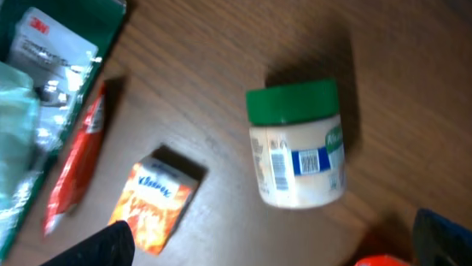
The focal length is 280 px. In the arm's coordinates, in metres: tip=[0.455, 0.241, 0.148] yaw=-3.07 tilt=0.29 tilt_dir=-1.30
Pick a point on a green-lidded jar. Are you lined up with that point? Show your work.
Green-lidded jar: pixel (294, 109)
Going straight down, the gripper lands at: (274, 168)
Gap right in the image ~ 0.013 m
Gap up in the image ~ 0.039 m
Image right, in the arm's axes = (cos(yaw), sin(yaw)) = (cos(-3.07), sin(-3.07)) = (-0.997, -0.072)
Image up, in the arm's axes = (-sin(yaw), cos(yaw)) = (0.072, -0.997)
Move = gap right * image right + gap up * image up = 0.013 * (-0.997, -0.072) + 0.039 * (0.072, -0.997) = (-0.010, -0.040) m
Target = tip + move = (0.455, 0.241) + (-0.010, -0.040) = (0.445, 0.201) m
Length of the move = sqrt((-0.010)**2 + (-0.040)**2) = 0.041 m
Lined up (within 0.02 m)? 0.041 >= 0.02, so no
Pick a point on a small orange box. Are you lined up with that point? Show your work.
Small orange box: pixel (159, 188)
Going straight down, the gripper lands at: (274, 168)
Gap right in the image ~ -0.096 m
Gap up in the image ~ -0.028 m
Image right, in the arm's axes = (cos(yaw), sin(yaw)) = (cos(-3.07), sin(-3.07)) = (-0.997, -0.072)
Image up, in the arm's axes = (-sin(yaw), cos(yaw)) = (0.072, -0.997)
Move = gap right * image right + gap up * image up = -0.096 * (-0.997, -0.072) + (-0.028) * (0.072, -0.997) = (0.094, 0.035) m
Target = tip + move = (0.455, 0.241) + (0.094, 0.035) = (0.549, 0.276) m
Length of the move = sqrt(0.094**2 + 0.035**2) = 0.100 m
Lined up (within 0.02 m)? 0.100 >= 0.02, so no
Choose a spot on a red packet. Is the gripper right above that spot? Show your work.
Red packet: pixel (73, 180)
Going straight down, the gripper lands at: (274, 168)
Gap right in the image ~ -0.174 m
Gap up in the image ~ -0.026 m
Image right, in the arm's axes = (cos(yaw), sin(yaw)) = (cos(-3.07), sin(-3.07)) = (-0.997, -0.072)
Image up, in the arm's axes = (-sin(yaw), cos(yaw)) = (0.072, -0.997)
Move = gap right * image right + gap up * image up = -0.174 * (-0.997, -0.072) + (-0.026) * (0.072, -0.997) = (0.172, 0.038) m
Target = tip + move = (0.455, 0.241) + (0.172, 0.038) = (0.627, 0.279) m
Length of the move = sqrt(0.172**2 + 0.038**2) = 0.176 m
Lined up (within 0.02 m)? 0.176 >= 0.02, so no
